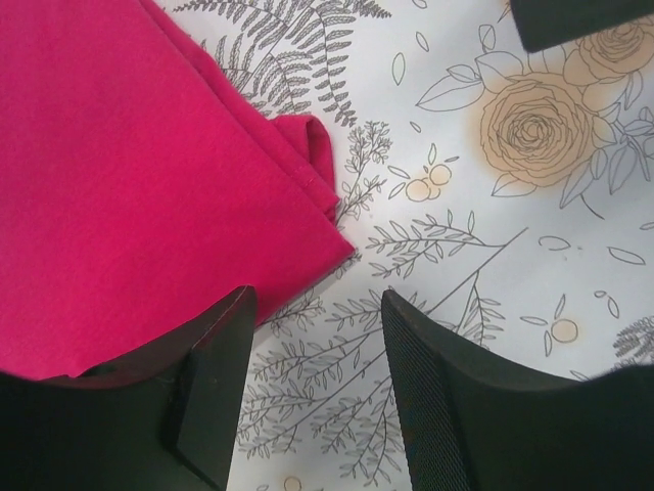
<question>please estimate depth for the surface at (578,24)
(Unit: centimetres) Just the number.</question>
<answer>6.9</answer>
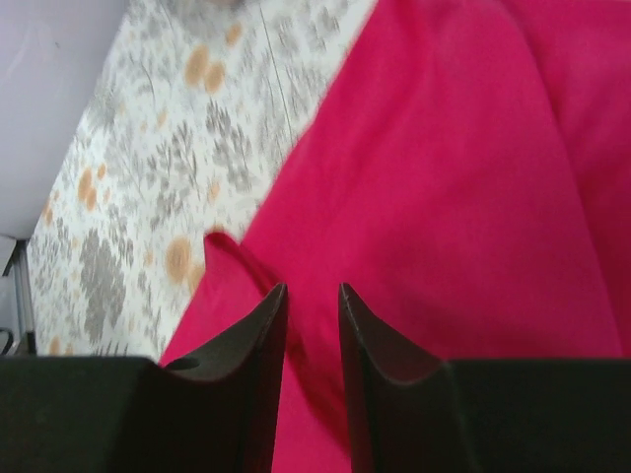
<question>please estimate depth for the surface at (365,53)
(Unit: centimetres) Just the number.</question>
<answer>21.3</answer>
